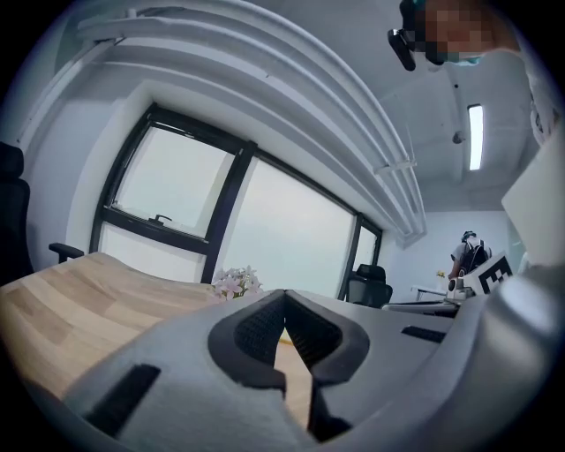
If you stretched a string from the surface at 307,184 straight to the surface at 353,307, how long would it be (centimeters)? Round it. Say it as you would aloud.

One hundred forty centimetres

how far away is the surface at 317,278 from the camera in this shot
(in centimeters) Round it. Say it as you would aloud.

One hundred forty-seven centimetres

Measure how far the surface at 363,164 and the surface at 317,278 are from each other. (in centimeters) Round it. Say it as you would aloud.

One hundred thirty-four centimetres

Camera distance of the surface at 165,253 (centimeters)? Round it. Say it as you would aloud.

Seventy-five centimetres

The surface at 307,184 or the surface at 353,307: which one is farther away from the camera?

The surface at 307,184

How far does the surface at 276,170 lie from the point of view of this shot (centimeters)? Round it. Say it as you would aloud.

One hundred twenty-one centimetres

